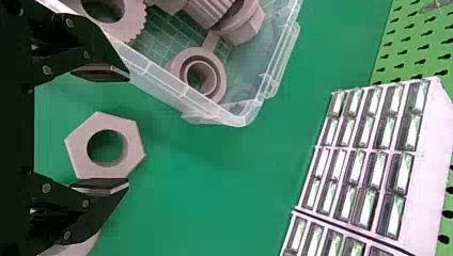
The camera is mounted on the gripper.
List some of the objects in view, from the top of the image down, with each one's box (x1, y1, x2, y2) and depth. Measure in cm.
1. clear plastic bin: [107, 0, 302, 127]; 35.7 cm
2. green pegboard: [371, 0, 453, 256]; 66.9 cm
3. gray flanged bushing: [212, 0, 265, 46]; 36.4 cm
4. gray flanged bushing: [166, 47, 228, 102]; 37.6 cm
5. gray hexagonal nut: [65, 112, 146, 179]; 28.2 cm

